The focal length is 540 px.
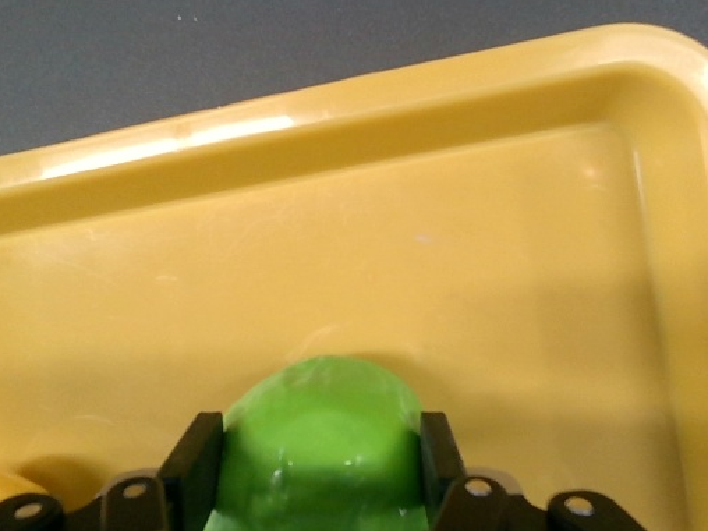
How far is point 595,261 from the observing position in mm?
190

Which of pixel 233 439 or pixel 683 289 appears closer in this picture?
pixel 233 439

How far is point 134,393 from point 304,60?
0.479ft

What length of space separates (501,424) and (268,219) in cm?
11.4

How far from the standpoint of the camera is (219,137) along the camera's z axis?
178 mm

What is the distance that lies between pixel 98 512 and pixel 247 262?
107mm

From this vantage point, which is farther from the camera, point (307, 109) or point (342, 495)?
point (307, 109)

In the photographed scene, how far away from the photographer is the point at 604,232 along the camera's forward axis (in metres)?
0.190

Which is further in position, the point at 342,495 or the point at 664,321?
the point at 664,321

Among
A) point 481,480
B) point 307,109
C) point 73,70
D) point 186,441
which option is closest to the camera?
point 481,480

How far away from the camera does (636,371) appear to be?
190mm

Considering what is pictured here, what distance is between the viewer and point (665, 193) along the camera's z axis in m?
0.179

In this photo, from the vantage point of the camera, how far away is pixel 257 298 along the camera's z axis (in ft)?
0.675

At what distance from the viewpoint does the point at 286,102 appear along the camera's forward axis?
17.5 centimetres

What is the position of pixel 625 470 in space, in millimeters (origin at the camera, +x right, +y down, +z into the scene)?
(96, 73, 192)

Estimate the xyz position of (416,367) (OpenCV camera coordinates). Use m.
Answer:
(0.023, 0.038, 0.200)

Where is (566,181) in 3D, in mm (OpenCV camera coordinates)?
(75, -30, 190)

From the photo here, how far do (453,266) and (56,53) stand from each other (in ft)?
0.588

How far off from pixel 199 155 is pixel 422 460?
0.120 meters

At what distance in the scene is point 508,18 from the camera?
7.51 inches

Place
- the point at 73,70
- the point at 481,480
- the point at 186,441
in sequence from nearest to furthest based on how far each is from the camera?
the point at 481,480 → the point at 186,441 → the point at 73,70

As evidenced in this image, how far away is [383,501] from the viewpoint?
0.476 ft

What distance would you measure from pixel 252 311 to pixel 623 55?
152mm
